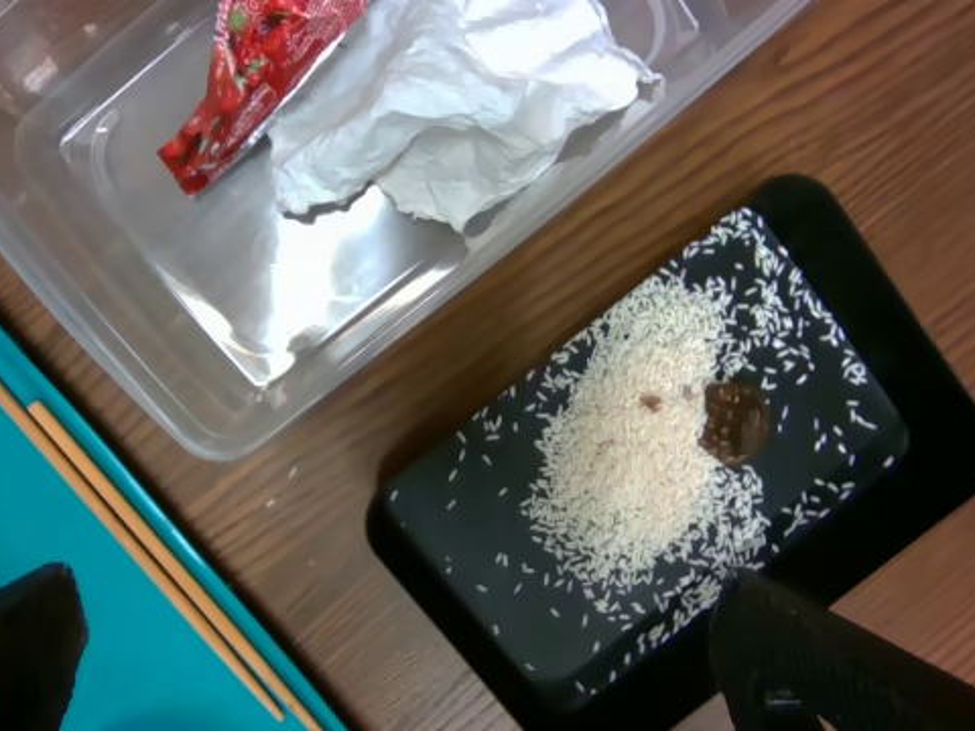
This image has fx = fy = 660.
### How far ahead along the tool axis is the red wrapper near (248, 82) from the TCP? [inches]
about 9.5 in

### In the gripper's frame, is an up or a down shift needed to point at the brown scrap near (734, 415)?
down

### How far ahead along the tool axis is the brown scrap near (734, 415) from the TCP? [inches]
about 9.1 in

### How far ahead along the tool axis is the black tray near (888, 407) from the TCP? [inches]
about 9.6 in

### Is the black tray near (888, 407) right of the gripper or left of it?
right

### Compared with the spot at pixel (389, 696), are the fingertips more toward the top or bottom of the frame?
top

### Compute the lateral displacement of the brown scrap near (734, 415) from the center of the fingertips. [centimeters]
right by 17.7 cm

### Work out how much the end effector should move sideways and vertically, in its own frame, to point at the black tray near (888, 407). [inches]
right by 10.5 in; down by 3.9 in

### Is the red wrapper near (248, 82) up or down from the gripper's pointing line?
up

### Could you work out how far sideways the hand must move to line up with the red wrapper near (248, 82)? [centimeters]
left by 6.6 cm

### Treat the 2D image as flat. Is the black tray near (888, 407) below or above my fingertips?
above

